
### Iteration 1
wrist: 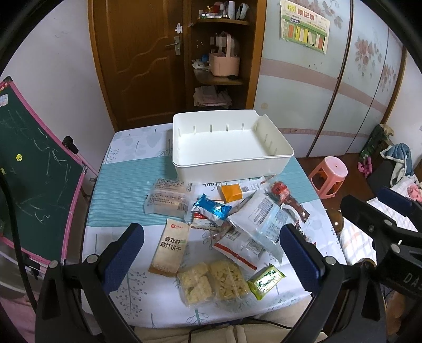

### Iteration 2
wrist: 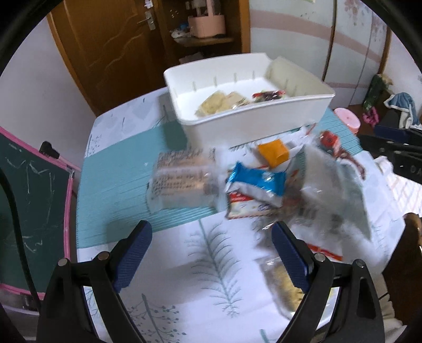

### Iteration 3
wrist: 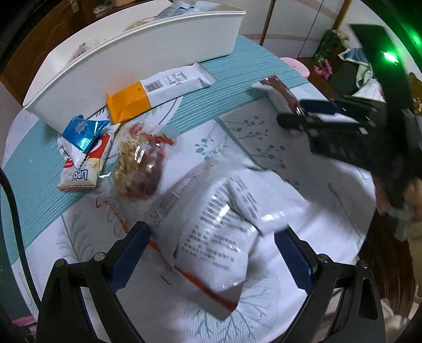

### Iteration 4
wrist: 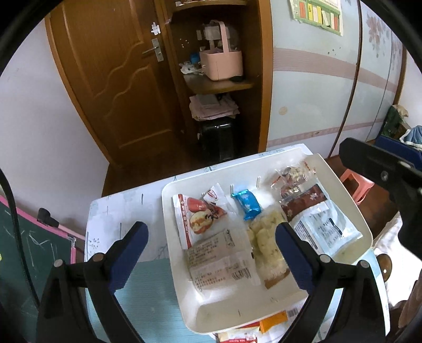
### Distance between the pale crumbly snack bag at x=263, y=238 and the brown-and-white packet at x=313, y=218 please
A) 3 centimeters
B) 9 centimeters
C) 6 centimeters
B

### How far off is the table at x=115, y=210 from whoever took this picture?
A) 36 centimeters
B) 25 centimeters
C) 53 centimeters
A

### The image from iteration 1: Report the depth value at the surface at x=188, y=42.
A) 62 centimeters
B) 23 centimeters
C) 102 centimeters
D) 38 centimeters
C

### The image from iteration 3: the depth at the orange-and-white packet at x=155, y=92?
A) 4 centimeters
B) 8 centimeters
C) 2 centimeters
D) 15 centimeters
D

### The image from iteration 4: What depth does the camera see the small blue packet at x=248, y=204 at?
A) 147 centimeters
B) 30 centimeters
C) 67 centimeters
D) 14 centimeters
B

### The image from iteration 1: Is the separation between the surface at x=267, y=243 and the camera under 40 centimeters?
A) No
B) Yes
B

